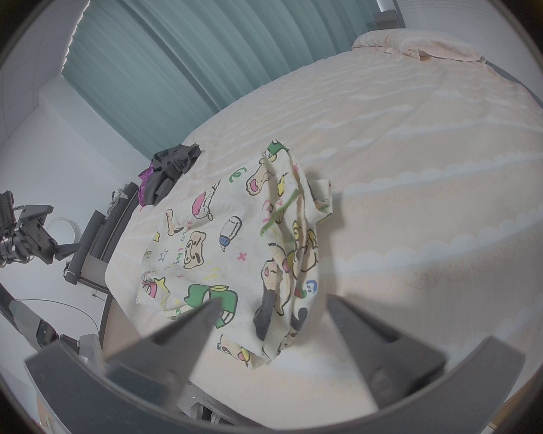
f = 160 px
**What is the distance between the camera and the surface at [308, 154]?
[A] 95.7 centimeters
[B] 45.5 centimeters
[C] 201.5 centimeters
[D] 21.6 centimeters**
[D]

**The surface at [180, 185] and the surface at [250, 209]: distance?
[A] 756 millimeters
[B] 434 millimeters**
[B]

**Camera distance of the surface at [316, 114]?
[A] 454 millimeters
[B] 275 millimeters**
[B]

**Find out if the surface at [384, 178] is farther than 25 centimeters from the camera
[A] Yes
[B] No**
[B]

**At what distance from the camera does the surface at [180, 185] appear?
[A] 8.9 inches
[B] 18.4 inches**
[B]

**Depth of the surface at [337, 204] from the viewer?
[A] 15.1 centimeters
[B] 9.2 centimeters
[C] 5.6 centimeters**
[A]

